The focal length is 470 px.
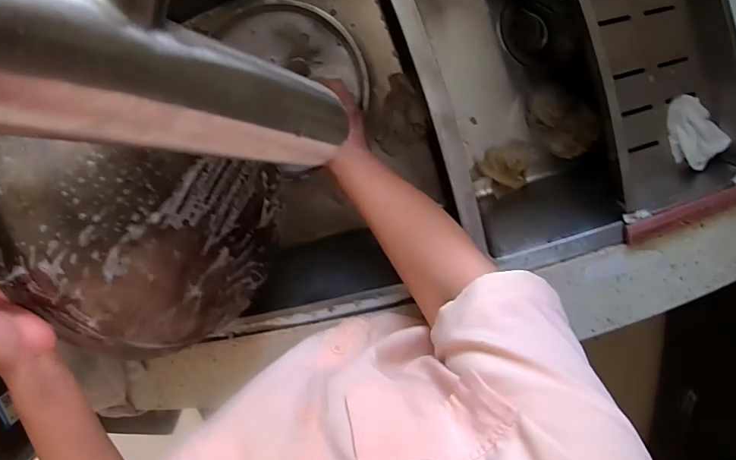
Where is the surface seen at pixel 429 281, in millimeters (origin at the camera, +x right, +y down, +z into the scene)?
(49, 41, 364)

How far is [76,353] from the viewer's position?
0.488 meters

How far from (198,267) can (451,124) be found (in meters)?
0.253

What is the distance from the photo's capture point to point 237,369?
1.683 feet

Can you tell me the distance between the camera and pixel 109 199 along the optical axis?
0.935 feet

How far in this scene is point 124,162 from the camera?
29.0 centimetres

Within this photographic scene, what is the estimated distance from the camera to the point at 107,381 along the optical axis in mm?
518

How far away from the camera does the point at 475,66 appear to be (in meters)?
0.616

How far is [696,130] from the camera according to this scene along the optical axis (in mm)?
430

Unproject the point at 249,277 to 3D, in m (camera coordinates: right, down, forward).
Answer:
(-0.106, 0.043, 0.413)

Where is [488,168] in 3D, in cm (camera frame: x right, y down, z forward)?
(16.7, -8.0, 62.0)

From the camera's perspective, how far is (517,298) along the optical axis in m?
0.305

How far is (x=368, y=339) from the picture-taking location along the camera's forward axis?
0.398 m
